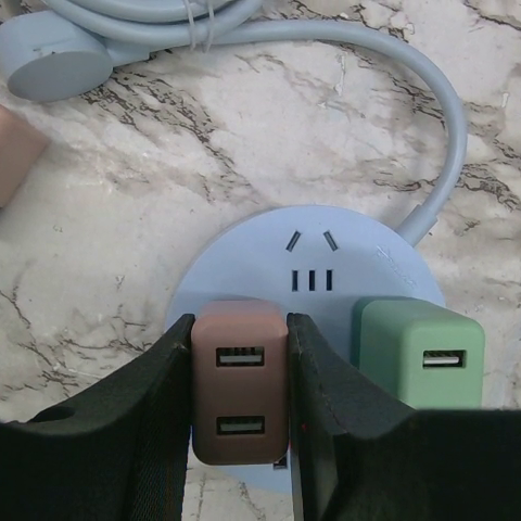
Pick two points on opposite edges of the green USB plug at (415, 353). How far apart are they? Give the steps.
True size ~ 4.2 cm
Edges: (354, 353), (484, 353)
Size in pixels = 484 - 354 = 130 px
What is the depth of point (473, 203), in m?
0.205
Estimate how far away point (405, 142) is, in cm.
19.9
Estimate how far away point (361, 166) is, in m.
0.197
